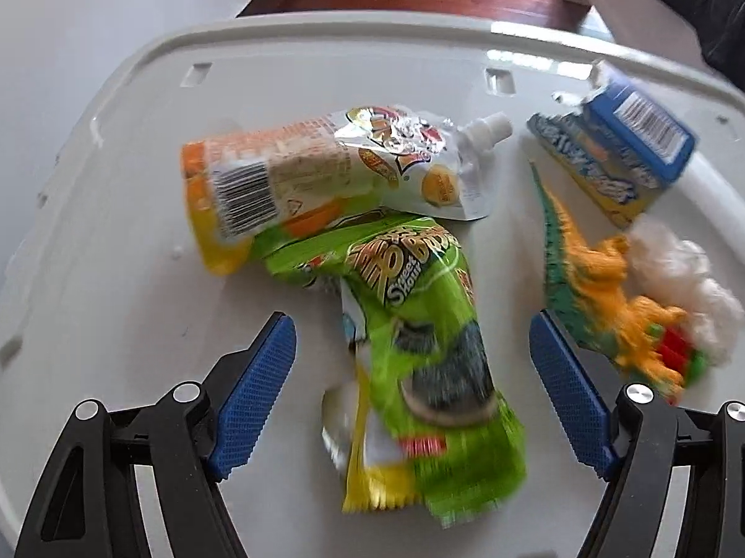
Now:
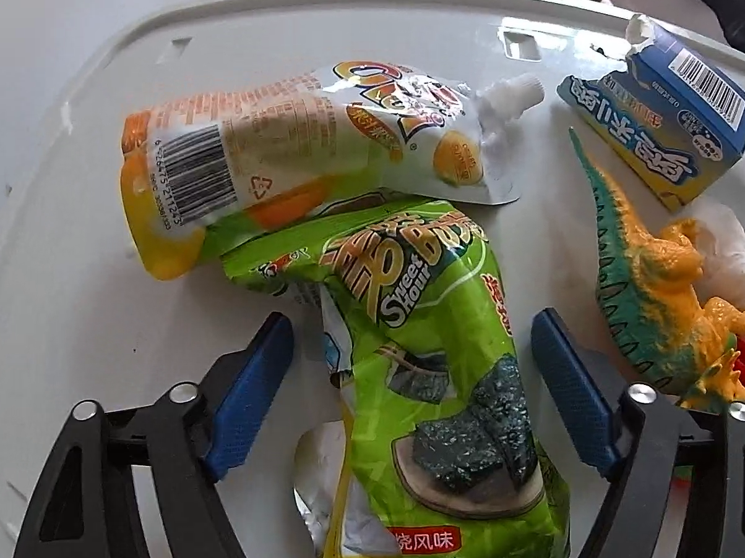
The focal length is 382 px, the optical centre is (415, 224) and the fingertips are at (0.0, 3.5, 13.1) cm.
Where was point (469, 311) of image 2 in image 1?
[447, 292]
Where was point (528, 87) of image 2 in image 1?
[499, 124]
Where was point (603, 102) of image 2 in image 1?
[563, 137]
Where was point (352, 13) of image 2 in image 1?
[353, 47]
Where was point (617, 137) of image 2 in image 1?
[573, 165]
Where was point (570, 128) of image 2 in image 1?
[531, 160]
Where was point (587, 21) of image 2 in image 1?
[561, 53]
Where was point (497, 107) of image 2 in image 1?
[474, 141]
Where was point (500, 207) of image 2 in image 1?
[473, 222]
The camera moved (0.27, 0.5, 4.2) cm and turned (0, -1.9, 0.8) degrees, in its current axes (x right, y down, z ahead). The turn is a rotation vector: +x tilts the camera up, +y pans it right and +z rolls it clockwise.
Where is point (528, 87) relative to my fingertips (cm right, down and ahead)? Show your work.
In image 1: (499, 124)
Lens distortion: too large to triangulate
Depth: about 15.3 cm
Right of the camera: about 4.9 cm
Down from the camera: about -6.0 cm
Offset = (right, down, depth) - fingertips = (4.9, -6.0, 15.3) - (0.0, 3.5, 13.1) = (4.9, -9.5, 2.2) cm
Would closing now pinch that exact spot? no
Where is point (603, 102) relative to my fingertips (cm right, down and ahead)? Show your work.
In image 1: (563, 137)
Lens distortion: too large to triangulate
Depth: about 14.9 cm
Right of the camera: about 8.4 cm
Down from the camera: about -5.4 cm
Offset = (right, down, depth) - fingertips = (8.4, -5.4, 14.9) - (0.0, 3.5, 13.1) = (8.4, -8.9, 1.8) cm
Would closing now pinch that exact spot? no
